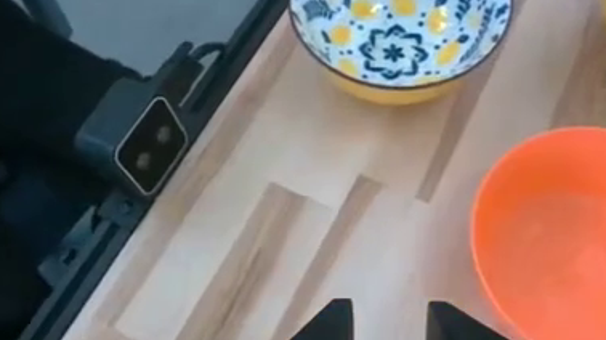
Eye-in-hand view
The Euclidean distance from the gripper fingertips to the orange bowl near [603, 236] is 21 cm.
